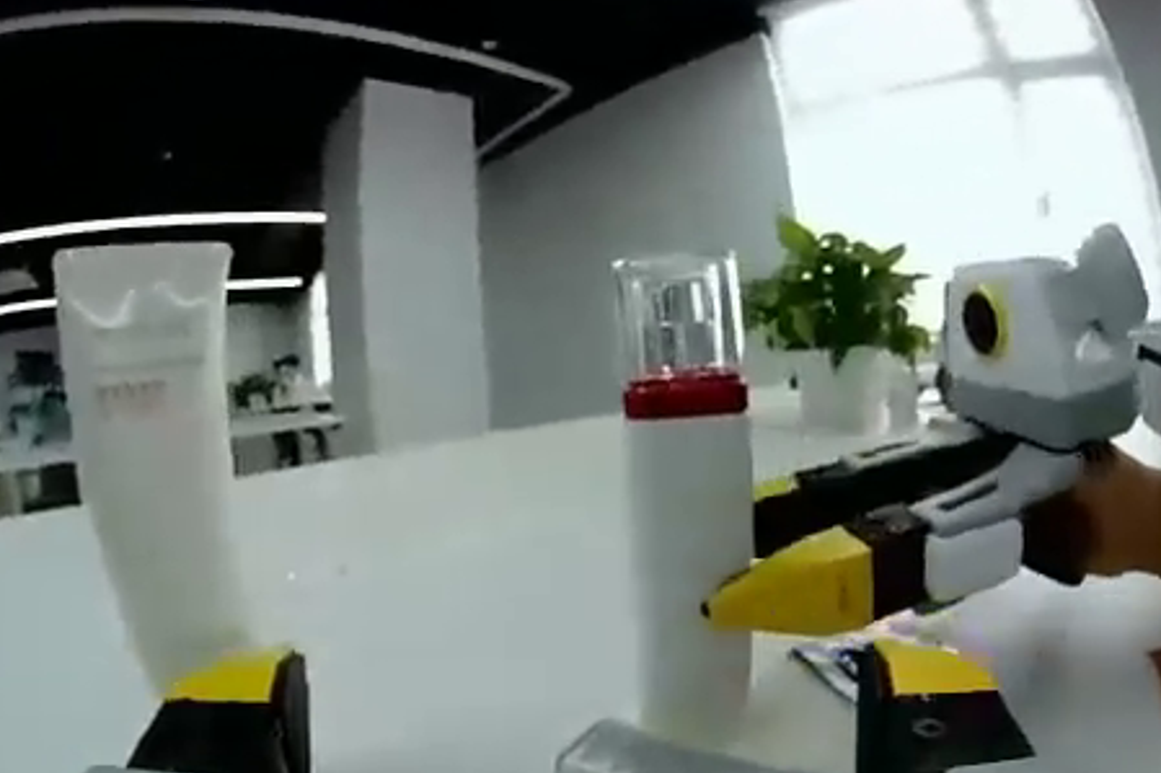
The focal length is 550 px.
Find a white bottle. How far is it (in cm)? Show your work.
Pixel: (689, 474)
Endpoints: (630, 503), (752, 497)
Apparent size = √((752 - 630)² + (503 - 497)²) = 122 px
Real size ≈ 3.6 cm
Depth = focal length · real size / apparent size = 550 · 3.6 / 122 = 16.2 cm
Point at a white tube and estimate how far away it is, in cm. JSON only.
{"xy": [143, 306], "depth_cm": 12.3}
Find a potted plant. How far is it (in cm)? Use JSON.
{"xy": [833, 306], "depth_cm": 87.7}
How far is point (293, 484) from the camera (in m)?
0.72
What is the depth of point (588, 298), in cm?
345.4
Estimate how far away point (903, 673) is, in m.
0.08
